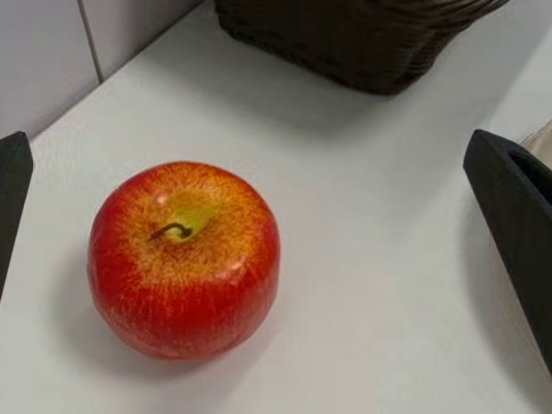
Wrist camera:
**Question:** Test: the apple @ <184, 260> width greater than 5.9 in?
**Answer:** No.

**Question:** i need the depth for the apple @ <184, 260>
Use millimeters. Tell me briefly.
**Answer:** From the lens, the apple @ <184, 260> is about 221 mm away.

